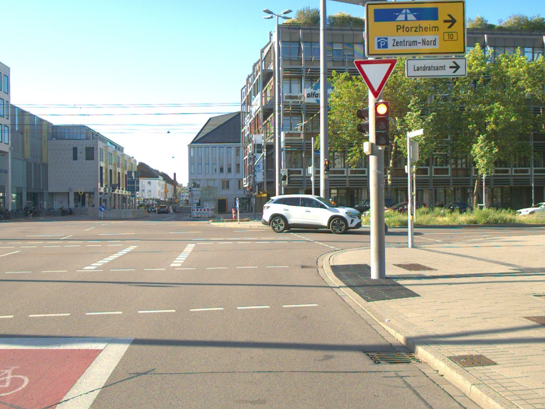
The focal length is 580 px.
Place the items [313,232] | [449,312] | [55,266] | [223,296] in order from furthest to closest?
[313,232] > [55,266] > [223,296] > [449,312]

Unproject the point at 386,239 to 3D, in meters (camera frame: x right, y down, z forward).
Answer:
(4.44, 1.29, 22.81)

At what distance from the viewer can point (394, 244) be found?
789 inches

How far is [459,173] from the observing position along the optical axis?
2760 inches

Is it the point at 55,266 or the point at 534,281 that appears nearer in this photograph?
the point at 534,281

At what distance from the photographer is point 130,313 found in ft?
25.7

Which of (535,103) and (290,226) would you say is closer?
(290,226)

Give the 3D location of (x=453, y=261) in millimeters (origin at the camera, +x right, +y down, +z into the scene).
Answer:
(4269, 1291, 13870)

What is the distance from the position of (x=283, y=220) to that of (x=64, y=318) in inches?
746

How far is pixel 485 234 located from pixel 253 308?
18782 millimetres

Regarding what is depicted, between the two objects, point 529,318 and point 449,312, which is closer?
point 529,318

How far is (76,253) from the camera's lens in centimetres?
1699

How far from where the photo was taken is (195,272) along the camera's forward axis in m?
12.1

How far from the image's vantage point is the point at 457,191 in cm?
7334

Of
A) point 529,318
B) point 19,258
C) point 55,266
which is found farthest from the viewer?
point 19,258

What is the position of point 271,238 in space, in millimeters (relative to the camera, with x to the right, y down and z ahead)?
(-36, 1271, 22583)

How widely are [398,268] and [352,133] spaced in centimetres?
4700

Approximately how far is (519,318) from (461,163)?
67.4 m

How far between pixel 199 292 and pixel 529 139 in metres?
69.1

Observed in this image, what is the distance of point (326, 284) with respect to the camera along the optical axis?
10.7m

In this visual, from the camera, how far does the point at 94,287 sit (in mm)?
9989

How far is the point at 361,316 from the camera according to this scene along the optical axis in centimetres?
782

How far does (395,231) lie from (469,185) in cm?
5081
